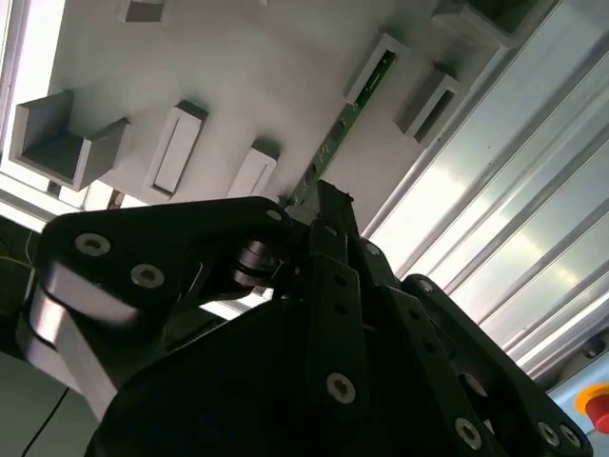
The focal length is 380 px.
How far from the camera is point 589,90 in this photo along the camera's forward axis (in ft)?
0.682

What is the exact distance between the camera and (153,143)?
0.747 ft

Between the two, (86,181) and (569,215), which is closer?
(86,181)

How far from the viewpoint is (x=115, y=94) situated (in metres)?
0.215

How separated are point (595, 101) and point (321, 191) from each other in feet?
0.573

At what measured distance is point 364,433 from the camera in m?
0.067

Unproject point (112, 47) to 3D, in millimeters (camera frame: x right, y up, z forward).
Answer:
(-103, 97, 202)

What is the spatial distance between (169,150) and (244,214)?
5.18 inches

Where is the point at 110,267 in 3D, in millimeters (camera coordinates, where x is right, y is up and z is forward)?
(-37, -8, 72)

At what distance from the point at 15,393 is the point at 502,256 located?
156.8 centimetres

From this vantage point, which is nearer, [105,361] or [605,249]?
[105,361]

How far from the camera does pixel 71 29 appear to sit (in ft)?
0.651

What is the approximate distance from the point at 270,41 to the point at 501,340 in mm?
279

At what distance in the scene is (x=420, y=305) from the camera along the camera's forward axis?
0.102 meters

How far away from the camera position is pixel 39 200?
0.852 ft

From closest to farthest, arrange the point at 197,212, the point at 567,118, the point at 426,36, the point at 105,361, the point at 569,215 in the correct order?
1. the point at 105,361
2. the point at 197,212
3. the point at 426,36
4. the point at 567,118
5. the point at 569,215

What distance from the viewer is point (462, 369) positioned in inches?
4.02

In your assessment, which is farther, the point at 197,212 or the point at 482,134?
the point at 482,134

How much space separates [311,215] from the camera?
14.2 cm

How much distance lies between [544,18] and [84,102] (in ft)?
0.840

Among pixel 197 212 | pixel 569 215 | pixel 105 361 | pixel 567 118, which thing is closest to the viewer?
pixel 105 361

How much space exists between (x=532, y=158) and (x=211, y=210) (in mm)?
210

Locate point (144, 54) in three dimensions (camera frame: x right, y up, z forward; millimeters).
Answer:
(-86, 93, 203)
